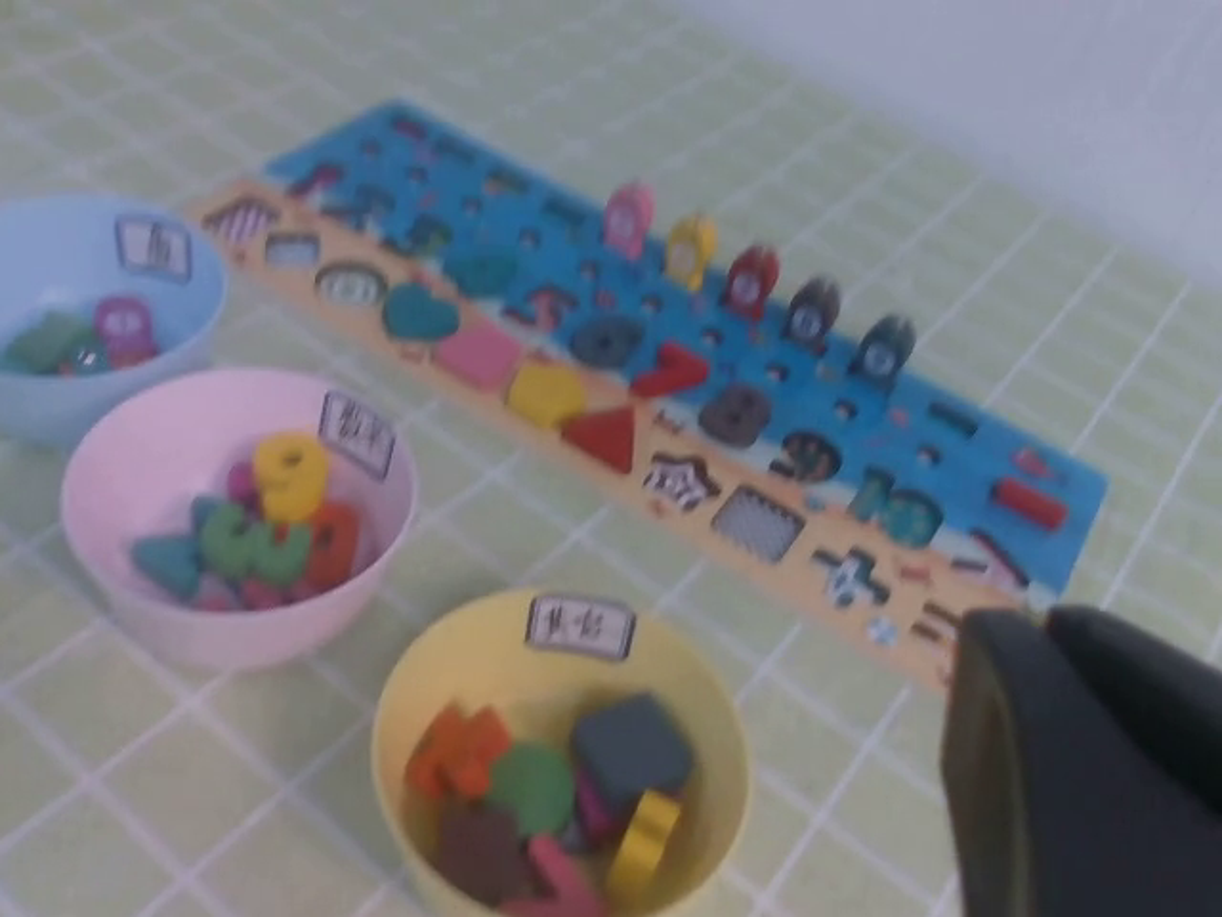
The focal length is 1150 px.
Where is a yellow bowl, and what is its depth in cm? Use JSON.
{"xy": [510, 650], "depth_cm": 42.4}
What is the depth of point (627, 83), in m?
0.809
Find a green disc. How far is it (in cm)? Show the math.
Position in the image: (531, 774)
Endpoints: (529, 744), (529, 835)
Apparent size = 835 - 744 = 91 px
Actual size ~ 3.2 cm
Distance from the camera = focal length * actual size / apparent size = 1150 * 3.2 / 91 = 40.4 cm
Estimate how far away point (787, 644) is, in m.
0.479
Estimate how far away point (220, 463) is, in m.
0.475
